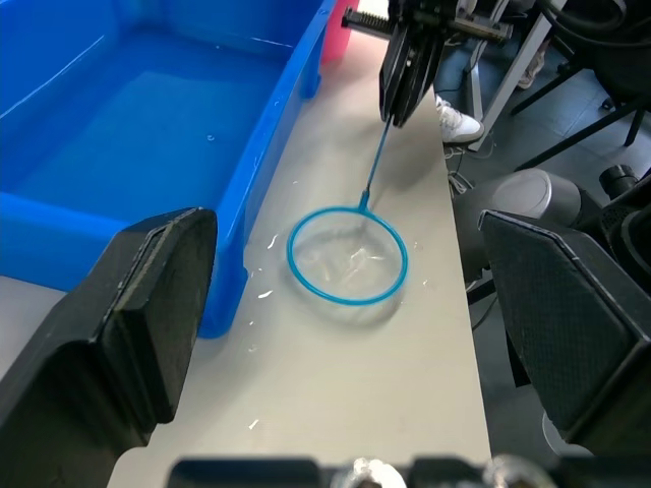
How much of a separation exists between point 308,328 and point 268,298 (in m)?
0.031

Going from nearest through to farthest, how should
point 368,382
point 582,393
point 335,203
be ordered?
1. point 582,393
2. point 368,382
3. point 335,203

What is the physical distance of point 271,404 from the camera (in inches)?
8.13

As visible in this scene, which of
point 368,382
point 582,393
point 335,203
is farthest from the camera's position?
point 335,203

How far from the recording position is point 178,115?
0.314 meters

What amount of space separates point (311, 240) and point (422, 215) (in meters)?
0.092

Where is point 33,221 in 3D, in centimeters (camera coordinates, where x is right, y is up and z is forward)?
(-11.7, 0.8, 15.8)

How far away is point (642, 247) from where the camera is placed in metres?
0.311

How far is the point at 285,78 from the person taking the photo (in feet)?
0.782

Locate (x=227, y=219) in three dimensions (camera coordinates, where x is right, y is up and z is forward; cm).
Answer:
(-4.1, 0.9, 16.9)

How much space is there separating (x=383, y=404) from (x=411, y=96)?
8.46 inches

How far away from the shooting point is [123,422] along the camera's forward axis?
6.4 cm

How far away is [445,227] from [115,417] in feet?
0.895

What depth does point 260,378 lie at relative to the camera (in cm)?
21.3

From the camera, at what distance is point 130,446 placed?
0.220 feet

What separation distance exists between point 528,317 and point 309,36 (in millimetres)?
243

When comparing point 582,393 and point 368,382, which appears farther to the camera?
point 368,382

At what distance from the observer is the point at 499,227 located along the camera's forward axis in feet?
0.300

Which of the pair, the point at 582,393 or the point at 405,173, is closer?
the point at 582,393

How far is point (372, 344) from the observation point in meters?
0.236

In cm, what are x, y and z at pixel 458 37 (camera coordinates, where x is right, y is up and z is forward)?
(9.8, 15.1, 29.3)

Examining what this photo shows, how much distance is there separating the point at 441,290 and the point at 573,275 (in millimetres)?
206
